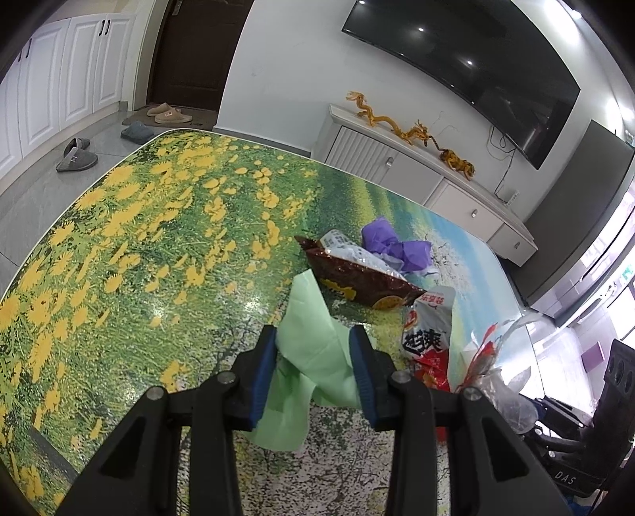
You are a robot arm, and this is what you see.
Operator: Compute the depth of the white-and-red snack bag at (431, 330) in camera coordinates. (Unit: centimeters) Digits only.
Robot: 15.2
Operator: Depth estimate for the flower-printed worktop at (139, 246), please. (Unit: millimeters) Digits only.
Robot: 142
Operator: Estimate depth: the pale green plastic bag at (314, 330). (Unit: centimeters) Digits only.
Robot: 11.1
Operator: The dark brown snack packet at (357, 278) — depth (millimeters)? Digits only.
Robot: 157
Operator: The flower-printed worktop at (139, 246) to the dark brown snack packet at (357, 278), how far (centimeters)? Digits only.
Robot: 15.6
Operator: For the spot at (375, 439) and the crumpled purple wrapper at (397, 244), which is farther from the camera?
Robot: crumpled purple wrapper at (397, 244)
